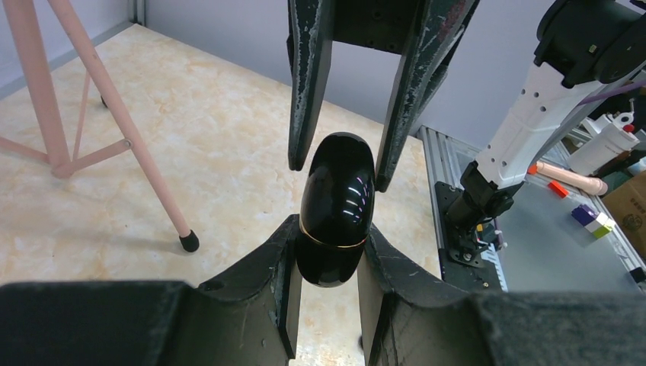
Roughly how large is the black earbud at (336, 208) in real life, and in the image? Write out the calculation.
Real size ≈ 5.4 cm
Opposite edges: (325, 286), (347, 133)
Apparent size = √((347 - 325)² + (286 - 133)²) = 155 px
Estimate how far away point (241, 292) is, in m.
0.07
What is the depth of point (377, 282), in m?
0.08
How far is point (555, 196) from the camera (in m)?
0.87
